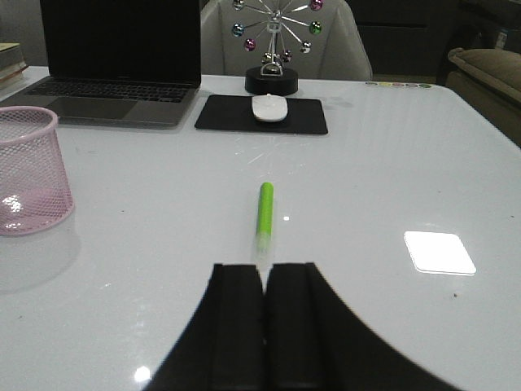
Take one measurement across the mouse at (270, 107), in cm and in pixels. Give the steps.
Real size ≈ 5.6 cm
Endpoints: (251, 107), (286, 107)
Size in pixels = 286 − 251 = 35 px
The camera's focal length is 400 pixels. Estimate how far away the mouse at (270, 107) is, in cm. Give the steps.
Distance = focal length × real size / size in pixels = 400 × 5.6 / 35 = 64.0 cm
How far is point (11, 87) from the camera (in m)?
0.754
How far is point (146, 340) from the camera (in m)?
0.291
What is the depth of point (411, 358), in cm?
28.3
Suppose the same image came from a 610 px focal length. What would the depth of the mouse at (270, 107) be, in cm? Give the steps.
Distance = focal length × real size / size in pixels = 610 × 5.6 / 35 = 97.6 cm
